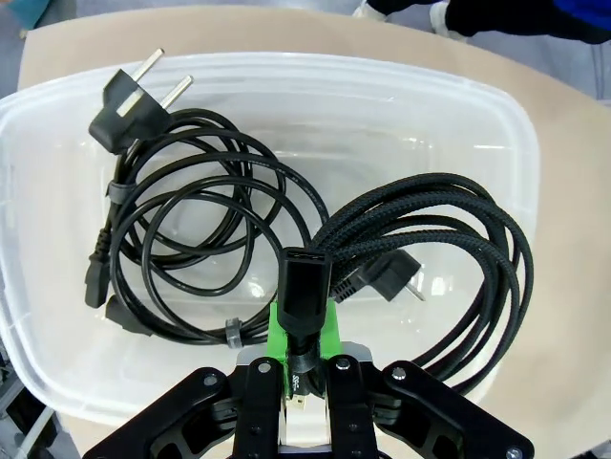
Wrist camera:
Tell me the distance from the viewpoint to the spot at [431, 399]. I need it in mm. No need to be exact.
About 87 mm.

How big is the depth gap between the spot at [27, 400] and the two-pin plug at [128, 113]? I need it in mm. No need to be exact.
About 997 mm.

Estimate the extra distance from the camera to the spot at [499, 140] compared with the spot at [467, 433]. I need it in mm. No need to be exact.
About 98 mm.

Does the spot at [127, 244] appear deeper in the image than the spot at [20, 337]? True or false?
True.

